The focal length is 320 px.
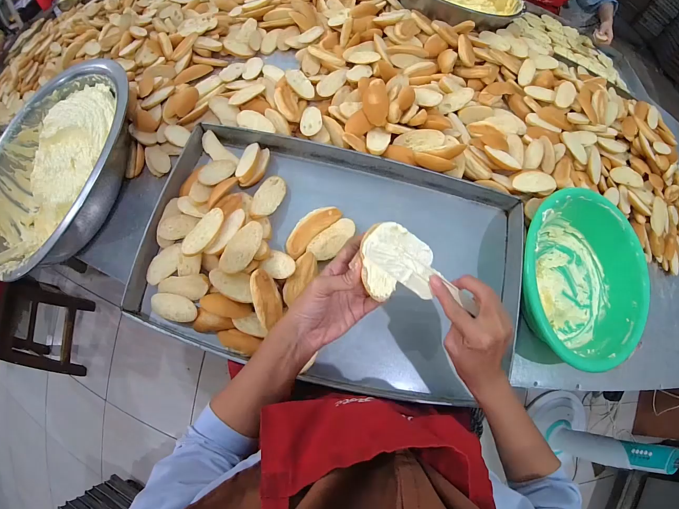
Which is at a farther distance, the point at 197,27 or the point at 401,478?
the point at 197,27

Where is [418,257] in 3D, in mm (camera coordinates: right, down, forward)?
(84, 3, 337)

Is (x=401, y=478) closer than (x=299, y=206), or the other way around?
(x=401, y=478)

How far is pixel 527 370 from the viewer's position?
474mm

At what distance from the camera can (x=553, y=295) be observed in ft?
1.496

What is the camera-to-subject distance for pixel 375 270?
1.084 ft

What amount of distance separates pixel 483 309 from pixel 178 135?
587 mm

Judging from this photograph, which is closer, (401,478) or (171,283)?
(401,478)

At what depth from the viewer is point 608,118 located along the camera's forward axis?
54.0 centimetres

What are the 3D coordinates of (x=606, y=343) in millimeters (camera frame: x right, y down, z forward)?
(471, 173, 417)

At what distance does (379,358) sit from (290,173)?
346 mm

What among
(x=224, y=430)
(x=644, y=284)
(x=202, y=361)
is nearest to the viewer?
(x=224, y=430)

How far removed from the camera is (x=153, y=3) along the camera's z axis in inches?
24.87

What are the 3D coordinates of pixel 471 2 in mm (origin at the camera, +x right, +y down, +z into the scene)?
(321, -637, 579)

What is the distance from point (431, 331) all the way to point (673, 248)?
0.715 metres

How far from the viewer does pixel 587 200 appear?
456mm

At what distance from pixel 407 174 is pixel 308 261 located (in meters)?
0.226

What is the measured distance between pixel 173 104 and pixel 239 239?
334 mm

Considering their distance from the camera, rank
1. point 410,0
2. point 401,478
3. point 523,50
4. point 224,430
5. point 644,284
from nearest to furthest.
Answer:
point 401,478 → point 224,430 → point 644,284 → point 523,50 → point 410,0

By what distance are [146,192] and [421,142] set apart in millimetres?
530

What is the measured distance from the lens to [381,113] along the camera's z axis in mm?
510

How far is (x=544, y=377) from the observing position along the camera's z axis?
1.539 feet

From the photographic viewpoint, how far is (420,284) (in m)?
0.338
